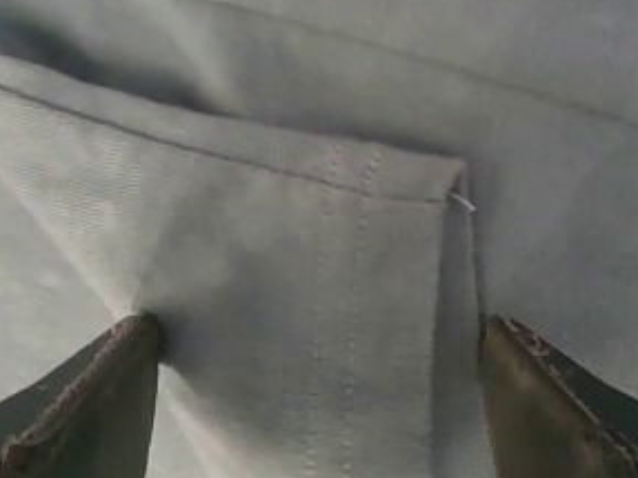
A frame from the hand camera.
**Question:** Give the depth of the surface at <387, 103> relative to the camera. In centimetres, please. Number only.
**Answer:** 14.8

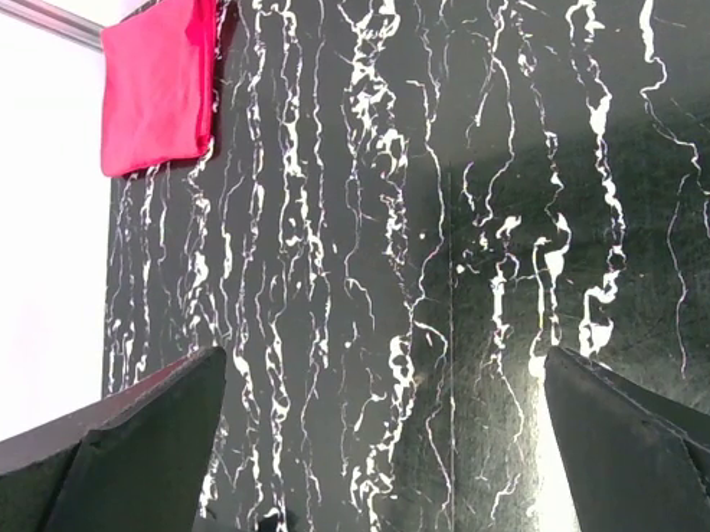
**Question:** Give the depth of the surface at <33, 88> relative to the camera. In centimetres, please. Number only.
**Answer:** 85.3

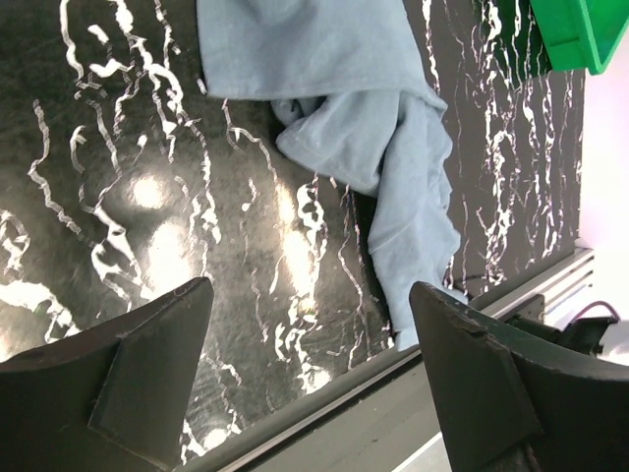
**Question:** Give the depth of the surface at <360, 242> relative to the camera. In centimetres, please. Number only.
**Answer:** 39.0

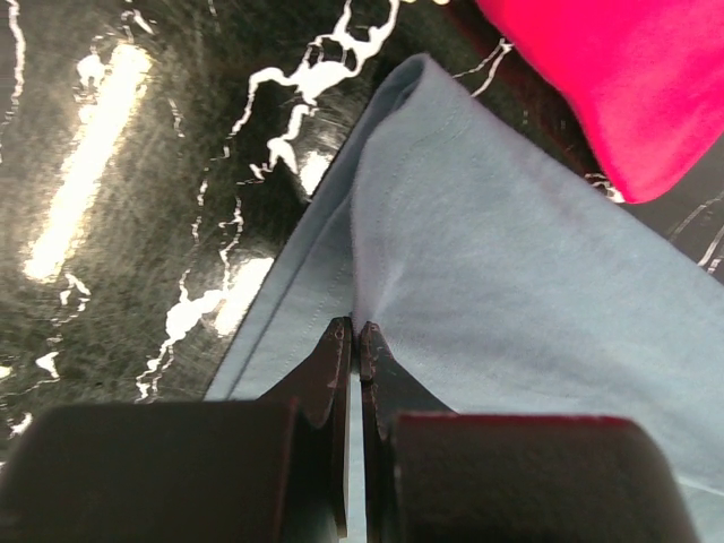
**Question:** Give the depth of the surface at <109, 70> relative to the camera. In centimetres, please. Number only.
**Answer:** 12.2

